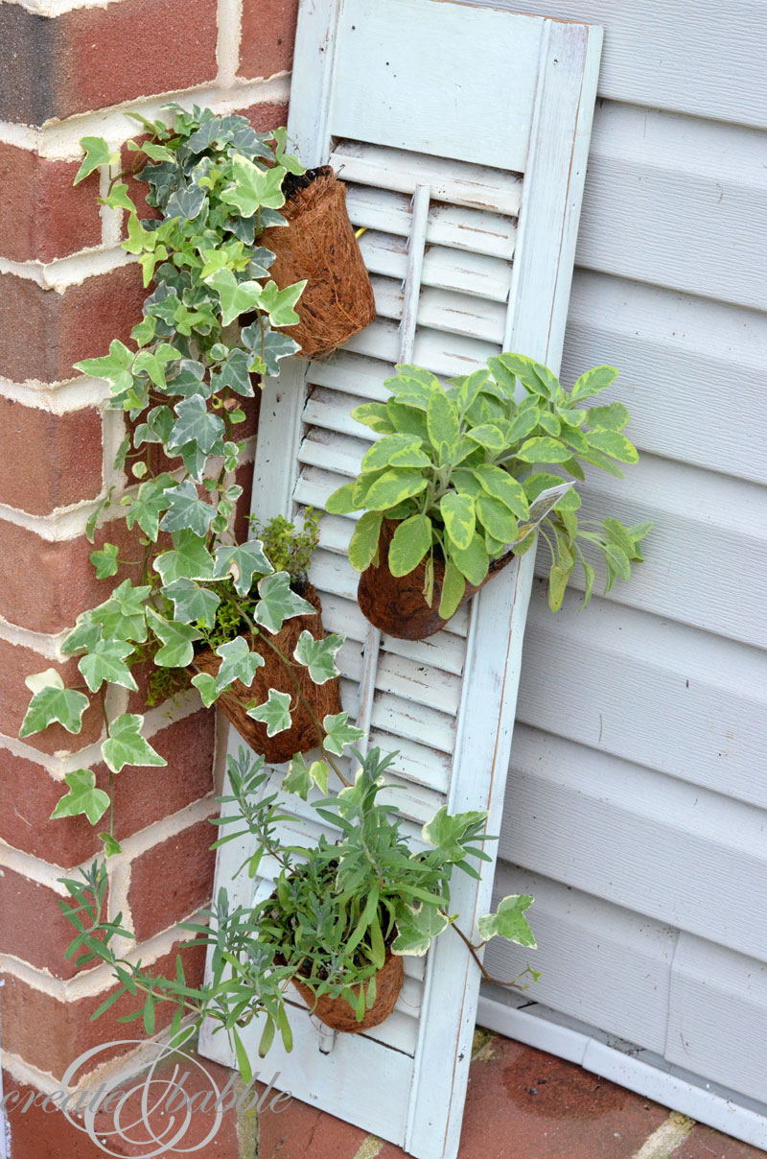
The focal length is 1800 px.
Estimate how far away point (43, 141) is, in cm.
93.6
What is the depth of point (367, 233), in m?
1.07
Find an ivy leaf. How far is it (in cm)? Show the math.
Pixel: (52, 705)
Edges: (27, 711), (87, 697)
Apparent span = sqrt((87 - 27)^2 + (711 - 697)^2) = 62 px
Actual span ≈ 3.5 cm
Distance = focal length * actual span / apparent span = 1800 * 3.5 / 62 = 101.6 cm
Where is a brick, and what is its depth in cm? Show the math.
Pixel: (172, 880)
Edges: (135, 935), (210, 823)
Apparent span = sqrt((210 - 135)^2 + (935 - 823)^2) = 135 px
Actual span ≈ 8.9 cm
Distance = focal length * actual span / apparent span = 1800 * 8.9 / 135 = 118.7 cm
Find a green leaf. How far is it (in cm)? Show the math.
Pixel: (443, 425)
Edges: (439, 390), (448, 462)
Apparent span = sqrt((448 - 439)^2 + (462 - 390)^2) = 73 px
Actual span ≈ 4.0 cm
Distance = focal length * actual span / apparent span = 1800 * 4.0 / 73 = 98.6 cm
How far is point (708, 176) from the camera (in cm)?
101.7
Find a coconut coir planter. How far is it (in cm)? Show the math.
Pixel: (321, 263)
Edges: (307, 173), (333, 349)
Apparent span = sqrt((333 - 307)^2 + (349 - 173)^2) = 178 px
Actual span ≈ 10.2 cm
Distance = focal length * actual span / apparent span = 1800 * 10.2 / 178 = 103.1 cm
